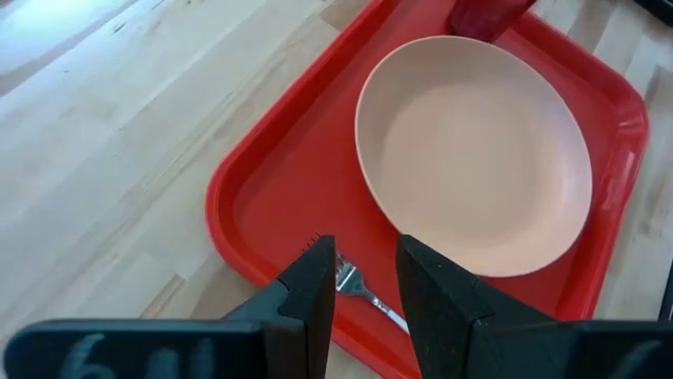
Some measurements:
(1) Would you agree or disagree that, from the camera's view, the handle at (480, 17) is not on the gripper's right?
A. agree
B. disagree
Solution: B
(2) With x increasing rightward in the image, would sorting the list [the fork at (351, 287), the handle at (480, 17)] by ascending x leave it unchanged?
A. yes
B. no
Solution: A
